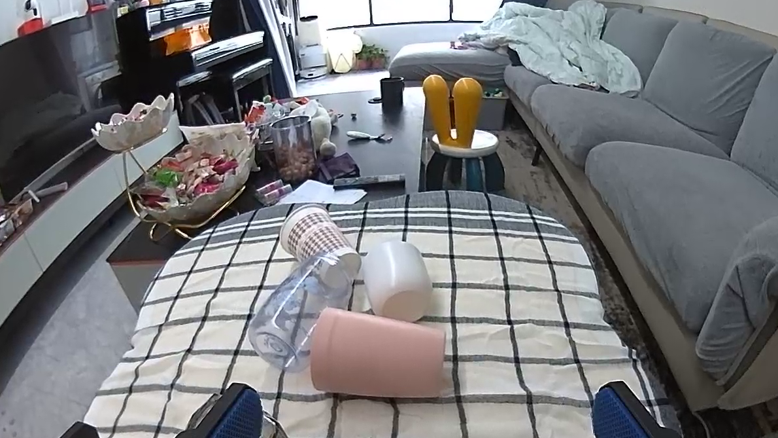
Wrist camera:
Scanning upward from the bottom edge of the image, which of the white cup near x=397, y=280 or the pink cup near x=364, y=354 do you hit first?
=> The pink cup.
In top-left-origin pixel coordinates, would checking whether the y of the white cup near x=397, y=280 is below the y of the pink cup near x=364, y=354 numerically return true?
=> Yes.
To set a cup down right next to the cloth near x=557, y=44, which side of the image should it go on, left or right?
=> Right.
